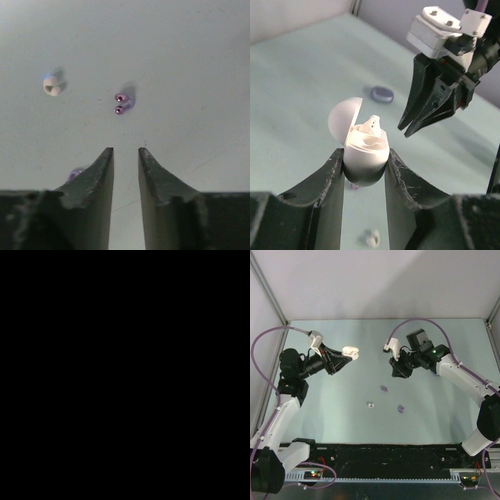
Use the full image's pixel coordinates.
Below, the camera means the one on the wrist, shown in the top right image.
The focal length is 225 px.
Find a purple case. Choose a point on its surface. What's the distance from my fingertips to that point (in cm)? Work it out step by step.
Where the fingertips would meet: at (366, 153), depth ≈ 14.9 cm
Purple case: at (382, 94), depth ≈ 60.0 cm
Ahead = object depth − fingertip depth = 60.0 − 14.9 = 45.1 cm
Right of the fingertips ≈ 3.7 cm
Down from the fingertips ≈ -10.1 cm
Straight-line distance = √(ahead² + right² + down²) = √(45.1² + 3.7² + (-10.1)²) = 46.4 cm
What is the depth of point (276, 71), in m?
0.566
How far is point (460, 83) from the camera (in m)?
0.253
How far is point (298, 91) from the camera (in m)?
0.546
